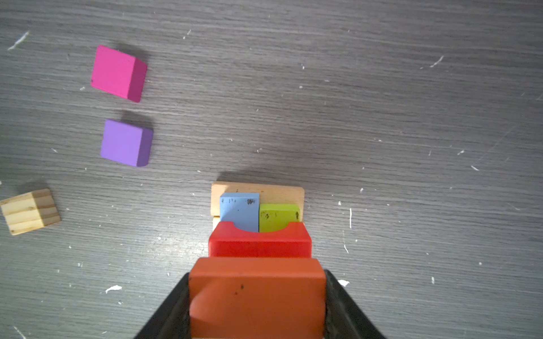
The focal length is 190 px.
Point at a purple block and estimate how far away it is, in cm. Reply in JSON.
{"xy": [127, 140], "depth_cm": 14.9}
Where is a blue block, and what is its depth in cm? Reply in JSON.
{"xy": [240, 205], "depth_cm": 13.7}
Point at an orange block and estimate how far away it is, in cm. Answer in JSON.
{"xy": [261, 298], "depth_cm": 8.0}
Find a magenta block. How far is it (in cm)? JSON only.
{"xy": [119, 71], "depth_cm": 14.4}
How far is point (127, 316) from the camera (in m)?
0.181
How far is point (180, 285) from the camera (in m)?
0.082
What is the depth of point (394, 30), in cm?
15.1
